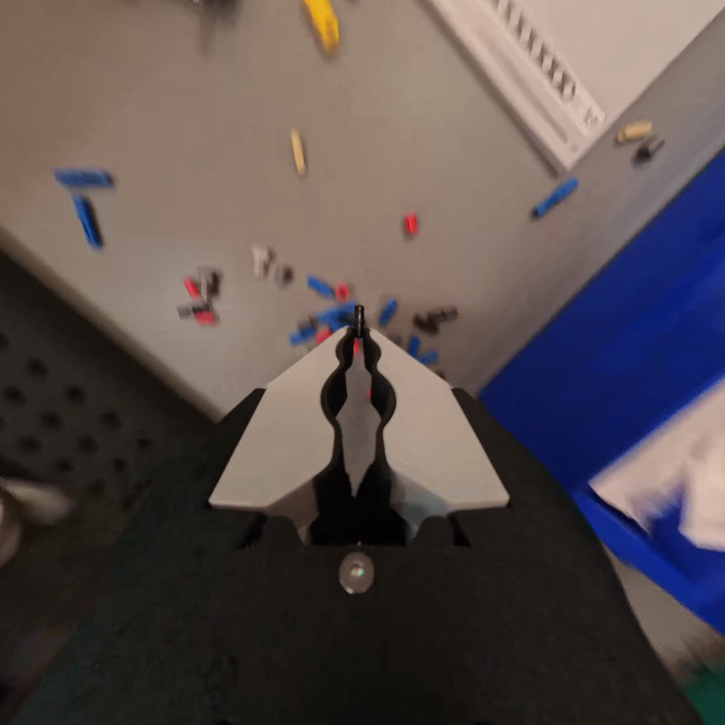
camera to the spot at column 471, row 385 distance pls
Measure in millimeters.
199
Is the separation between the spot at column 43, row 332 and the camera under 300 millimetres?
yep
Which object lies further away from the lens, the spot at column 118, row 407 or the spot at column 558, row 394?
spot at column 118, row 407
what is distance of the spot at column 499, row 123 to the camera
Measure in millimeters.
154
